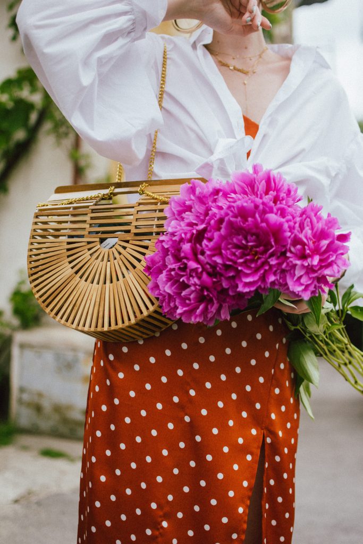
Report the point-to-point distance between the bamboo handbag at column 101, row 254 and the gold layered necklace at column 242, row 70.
0.50 m
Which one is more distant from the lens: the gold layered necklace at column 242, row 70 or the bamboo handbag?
the gold layered necklace
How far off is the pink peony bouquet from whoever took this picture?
1.26 m
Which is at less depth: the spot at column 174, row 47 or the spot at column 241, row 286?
the spot at column 241, row 286
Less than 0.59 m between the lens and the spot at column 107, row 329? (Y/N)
N
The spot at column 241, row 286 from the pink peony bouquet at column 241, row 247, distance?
0.06 m
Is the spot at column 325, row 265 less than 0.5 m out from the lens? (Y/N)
N
